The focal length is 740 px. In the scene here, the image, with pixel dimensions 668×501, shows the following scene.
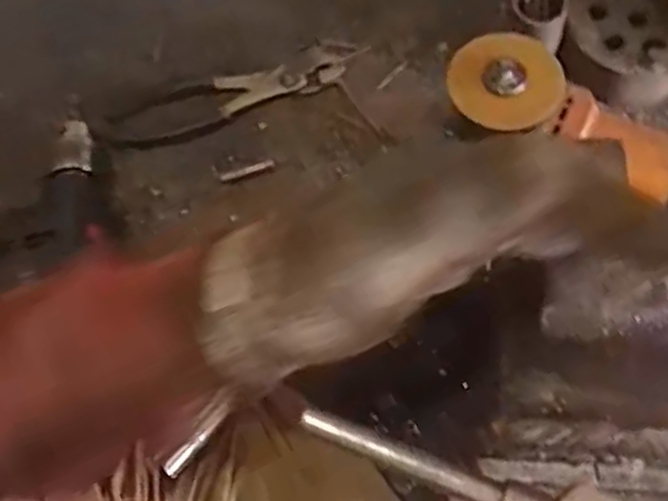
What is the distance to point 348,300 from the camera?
0.23m

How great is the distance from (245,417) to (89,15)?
388 mm

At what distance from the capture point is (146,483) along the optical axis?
1.622 feet

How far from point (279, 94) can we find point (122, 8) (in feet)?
0.56

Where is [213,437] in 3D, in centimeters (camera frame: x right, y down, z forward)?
(-8.0, 12.5, 49.9)

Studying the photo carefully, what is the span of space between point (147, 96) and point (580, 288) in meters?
0.43

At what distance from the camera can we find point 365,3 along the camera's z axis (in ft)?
2.19

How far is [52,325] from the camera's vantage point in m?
0.29

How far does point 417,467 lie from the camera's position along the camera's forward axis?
0.787 feet

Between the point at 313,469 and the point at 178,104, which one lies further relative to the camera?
the point at 178,104

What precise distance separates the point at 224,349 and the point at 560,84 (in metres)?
0.35

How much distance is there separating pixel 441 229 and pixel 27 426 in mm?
182

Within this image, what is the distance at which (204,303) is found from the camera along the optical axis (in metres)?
0.27

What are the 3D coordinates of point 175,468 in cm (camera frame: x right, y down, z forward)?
(-10.4, 14.3, 49.0)

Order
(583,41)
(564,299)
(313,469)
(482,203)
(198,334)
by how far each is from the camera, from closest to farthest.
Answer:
(482,203) → (198,334) → (564,299) → (313,469) → (583,41)

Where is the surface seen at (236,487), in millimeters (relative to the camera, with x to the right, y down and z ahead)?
(-64, 155, 488)

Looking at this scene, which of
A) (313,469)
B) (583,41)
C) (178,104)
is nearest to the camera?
(313,469)

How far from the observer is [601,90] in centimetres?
57.0

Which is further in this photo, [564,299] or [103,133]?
[103,133]

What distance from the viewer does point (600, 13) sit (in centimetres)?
57.1

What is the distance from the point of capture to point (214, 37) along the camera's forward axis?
664 mm

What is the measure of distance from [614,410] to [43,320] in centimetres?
23.4

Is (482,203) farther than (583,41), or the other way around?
(583,41)
